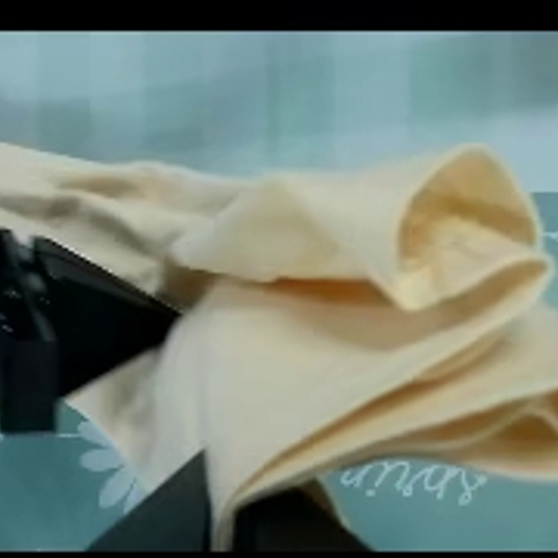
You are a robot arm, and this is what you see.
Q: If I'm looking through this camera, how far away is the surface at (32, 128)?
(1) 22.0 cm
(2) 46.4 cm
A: 2
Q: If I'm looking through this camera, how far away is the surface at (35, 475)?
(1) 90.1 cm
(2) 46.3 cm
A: 2
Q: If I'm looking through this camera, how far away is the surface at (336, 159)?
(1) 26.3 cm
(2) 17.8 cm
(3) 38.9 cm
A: 3
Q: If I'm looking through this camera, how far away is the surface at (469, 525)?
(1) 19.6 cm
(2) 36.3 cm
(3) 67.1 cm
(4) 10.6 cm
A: 2
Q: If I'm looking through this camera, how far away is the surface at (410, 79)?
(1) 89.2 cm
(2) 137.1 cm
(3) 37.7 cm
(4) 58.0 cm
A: 3
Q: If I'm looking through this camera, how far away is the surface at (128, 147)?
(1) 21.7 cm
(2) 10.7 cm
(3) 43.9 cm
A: 3
